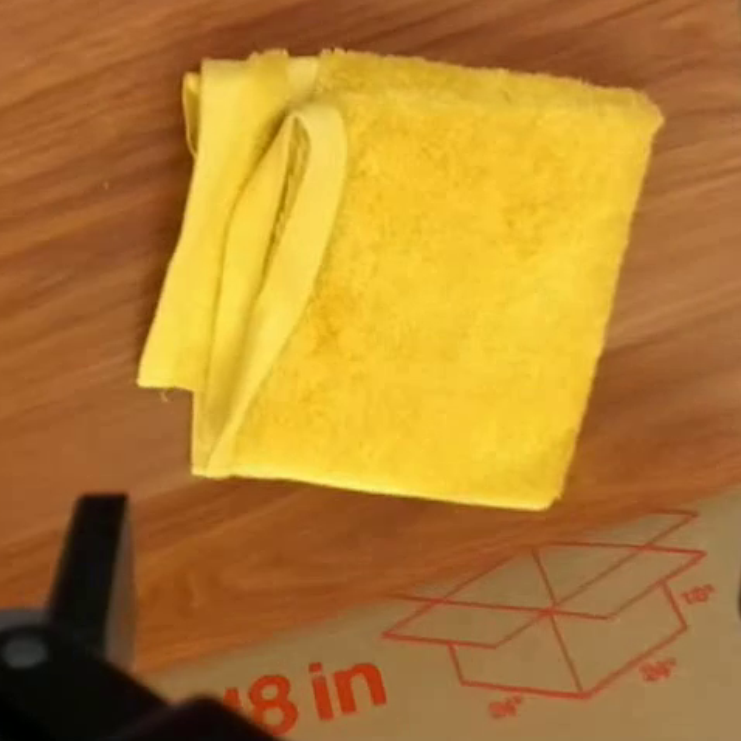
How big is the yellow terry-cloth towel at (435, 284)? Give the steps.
Real span ≈ 17.4 cm
Endpoints: (178, 244), (608, 312)
Span in the image = √((608 - 178)² + (312 - 244)²) = 435 px
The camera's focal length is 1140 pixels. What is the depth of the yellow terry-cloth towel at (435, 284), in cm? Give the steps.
Depth = focal length × real span / span in the image = 1140 × 17.4 / 435 = 45.6 cm
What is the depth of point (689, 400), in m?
0.499
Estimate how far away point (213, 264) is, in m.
0.440
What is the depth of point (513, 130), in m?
0.406
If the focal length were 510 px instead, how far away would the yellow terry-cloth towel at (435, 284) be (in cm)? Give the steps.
Depth = focal length × real span / span in the image = 510 × 17.4 / 435 = 20.4 cm
